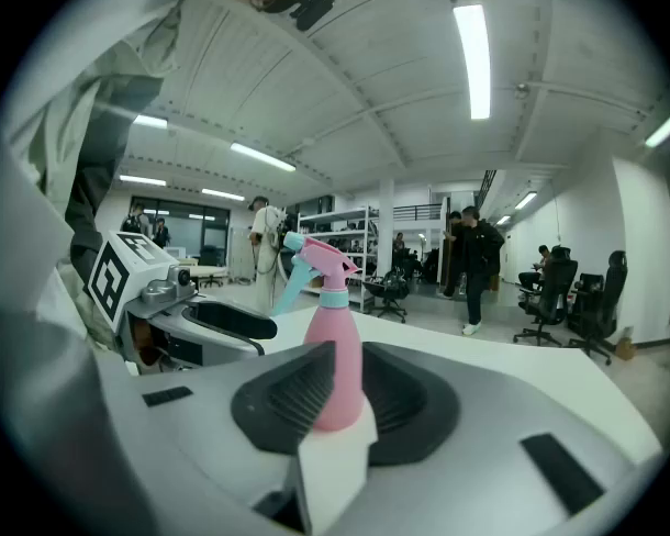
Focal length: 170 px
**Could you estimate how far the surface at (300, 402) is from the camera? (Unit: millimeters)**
roughly 58 millimeters

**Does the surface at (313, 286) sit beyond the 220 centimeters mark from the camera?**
yes

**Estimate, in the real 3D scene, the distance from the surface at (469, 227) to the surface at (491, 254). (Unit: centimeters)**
roughly 42.4 centimeters

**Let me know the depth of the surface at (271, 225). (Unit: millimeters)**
roughly 1586 millimeters

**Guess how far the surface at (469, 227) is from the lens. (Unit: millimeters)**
roughly 1665 millimeters

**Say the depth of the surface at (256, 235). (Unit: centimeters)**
roughly 159.2 centimeters

